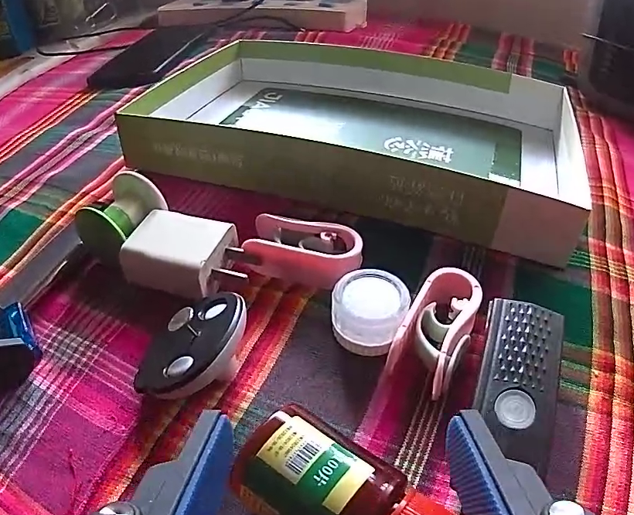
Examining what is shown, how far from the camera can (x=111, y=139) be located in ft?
0.985

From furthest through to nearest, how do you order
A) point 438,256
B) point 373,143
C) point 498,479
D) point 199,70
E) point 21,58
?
point 21,58, point 199,70, point 373,143, point 438,256, point 498,479

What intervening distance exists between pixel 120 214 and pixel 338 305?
10.4cm

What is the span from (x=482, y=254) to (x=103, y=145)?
0.248 meters

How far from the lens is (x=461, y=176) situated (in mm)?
189

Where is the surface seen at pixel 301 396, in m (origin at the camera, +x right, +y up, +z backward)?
(-0.006, -0.046, -0.155)

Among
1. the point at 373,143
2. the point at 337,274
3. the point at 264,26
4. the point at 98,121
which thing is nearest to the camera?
the point at 337,274

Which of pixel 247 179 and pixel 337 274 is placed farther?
pixel 247 179

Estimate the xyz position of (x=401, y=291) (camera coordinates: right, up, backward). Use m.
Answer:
(0.029, -0.012, -0.164)

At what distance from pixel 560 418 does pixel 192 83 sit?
11.28 inches

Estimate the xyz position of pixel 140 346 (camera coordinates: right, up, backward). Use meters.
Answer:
(-0.068, -0.033, -0.170)

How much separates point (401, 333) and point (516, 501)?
0.080 metres

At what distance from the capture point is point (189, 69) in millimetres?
292

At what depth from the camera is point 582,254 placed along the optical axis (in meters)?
0.205

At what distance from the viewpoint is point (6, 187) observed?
0.877 feet

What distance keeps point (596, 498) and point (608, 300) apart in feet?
0.312

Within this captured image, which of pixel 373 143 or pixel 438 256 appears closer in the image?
pixel 438 256

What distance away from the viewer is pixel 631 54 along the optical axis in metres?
0.298

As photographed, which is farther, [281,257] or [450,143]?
[450,143]

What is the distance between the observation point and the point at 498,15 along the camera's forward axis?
1.620ft

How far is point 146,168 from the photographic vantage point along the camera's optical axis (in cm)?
25.4

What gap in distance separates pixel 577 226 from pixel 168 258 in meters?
0.168

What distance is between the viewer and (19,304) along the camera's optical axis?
0.171 meters
